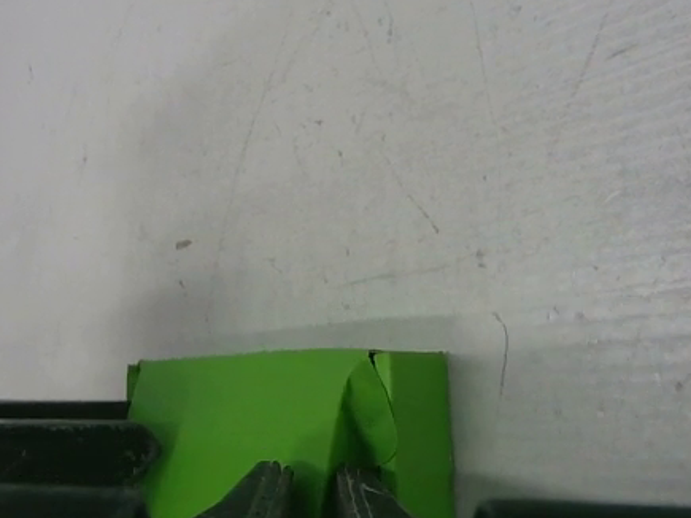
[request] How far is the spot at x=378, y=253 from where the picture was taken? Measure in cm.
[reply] About 18.9 cm.
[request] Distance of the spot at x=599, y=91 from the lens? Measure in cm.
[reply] That's 14.6 cm.
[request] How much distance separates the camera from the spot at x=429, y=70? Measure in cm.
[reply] 18.1 cm, roughly.
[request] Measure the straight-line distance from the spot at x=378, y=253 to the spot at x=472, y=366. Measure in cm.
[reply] approx 4.5 cm
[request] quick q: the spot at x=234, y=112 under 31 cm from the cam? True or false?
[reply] True.
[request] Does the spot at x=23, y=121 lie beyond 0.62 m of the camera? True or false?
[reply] False.
